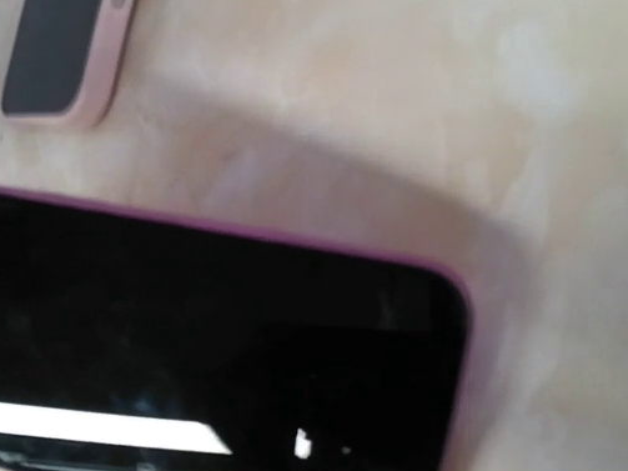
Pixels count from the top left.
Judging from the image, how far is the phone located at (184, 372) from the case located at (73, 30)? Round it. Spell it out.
Fifteen centimetres.
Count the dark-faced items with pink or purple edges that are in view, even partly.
There are two.
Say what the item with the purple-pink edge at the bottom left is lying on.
It is lying on a cream, mottled surface.
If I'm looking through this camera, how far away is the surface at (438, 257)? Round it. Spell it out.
Fourteen centimetres.
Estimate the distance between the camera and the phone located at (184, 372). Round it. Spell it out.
Thirteen centimetres.
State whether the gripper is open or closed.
No part of the gripper is visible, so it can't be told whether it is open or closed.
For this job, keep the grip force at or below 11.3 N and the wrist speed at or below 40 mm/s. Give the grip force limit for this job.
11.3 N
